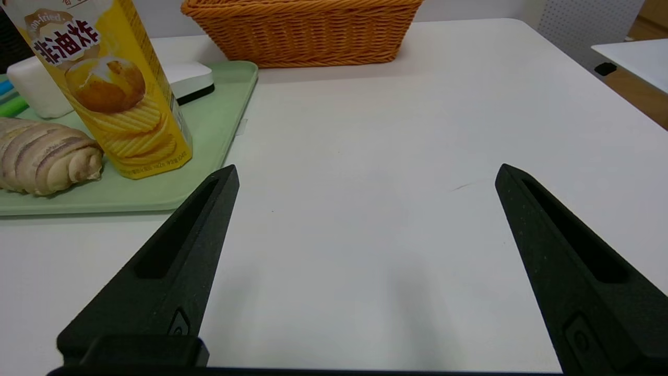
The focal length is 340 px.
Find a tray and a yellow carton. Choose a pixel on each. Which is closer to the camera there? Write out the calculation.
Tray: at (112, 195), depth ~ 27.9 cm
Yellow carton: at (84, 34), depth ~ 21.3 cm
Compare the depths: 21.3 < 27.9
Closer to the camera: yellow carton
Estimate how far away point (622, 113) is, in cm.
33.4
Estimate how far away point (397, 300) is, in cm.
19.5
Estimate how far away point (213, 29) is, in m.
0.401
